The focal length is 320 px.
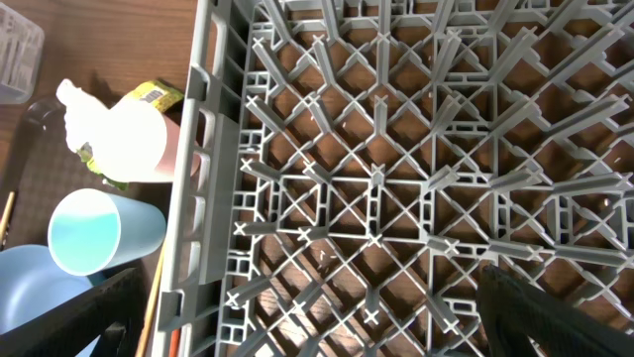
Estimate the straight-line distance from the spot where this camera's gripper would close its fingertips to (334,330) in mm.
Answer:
245

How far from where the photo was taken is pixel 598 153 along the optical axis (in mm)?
286

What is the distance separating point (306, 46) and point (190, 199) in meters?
0.209

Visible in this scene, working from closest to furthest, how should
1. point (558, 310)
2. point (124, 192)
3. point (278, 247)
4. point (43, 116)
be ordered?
point (558, 310), point (278, 247), point (124, 192), point (43, 116)

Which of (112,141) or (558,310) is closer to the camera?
(558,310)

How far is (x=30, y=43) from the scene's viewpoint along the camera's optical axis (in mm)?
433

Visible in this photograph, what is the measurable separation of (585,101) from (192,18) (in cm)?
44.0

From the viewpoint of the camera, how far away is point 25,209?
0.407 metres

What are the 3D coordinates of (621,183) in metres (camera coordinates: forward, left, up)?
(0.212, -0.205, -0.005)

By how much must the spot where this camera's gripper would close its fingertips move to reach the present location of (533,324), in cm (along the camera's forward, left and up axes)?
(-2.7, -4.7, 0.3)

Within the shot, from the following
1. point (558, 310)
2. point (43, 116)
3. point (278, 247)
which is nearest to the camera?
point (558, 310)

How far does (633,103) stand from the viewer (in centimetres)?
28.5

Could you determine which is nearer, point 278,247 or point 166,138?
point 166,138

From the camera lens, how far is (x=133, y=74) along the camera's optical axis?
1.346 ft

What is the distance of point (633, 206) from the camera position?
26.9cm

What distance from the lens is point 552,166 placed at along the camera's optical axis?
29.6cm

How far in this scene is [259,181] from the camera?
0.337 metres

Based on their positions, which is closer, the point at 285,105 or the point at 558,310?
the point at 558,310

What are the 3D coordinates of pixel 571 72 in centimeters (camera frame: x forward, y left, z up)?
(28.1, -22.7, 9.2)

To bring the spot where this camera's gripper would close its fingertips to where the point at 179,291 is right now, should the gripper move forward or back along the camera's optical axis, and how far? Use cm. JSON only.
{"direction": "forward", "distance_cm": 16.7}

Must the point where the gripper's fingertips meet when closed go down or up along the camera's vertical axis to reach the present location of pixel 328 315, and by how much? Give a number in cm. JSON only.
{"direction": "down", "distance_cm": 10.2}

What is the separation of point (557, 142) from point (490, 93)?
74 millimetres

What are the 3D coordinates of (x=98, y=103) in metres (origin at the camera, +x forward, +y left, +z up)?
(0.382, 0.258, 0.087)

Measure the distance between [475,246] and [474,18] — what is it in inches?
8.79

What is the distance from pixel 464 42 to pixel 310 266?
275mm

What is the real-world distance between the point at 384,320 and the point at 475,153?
181 mm

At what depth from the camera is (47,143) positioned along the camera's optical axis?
41.6 cm
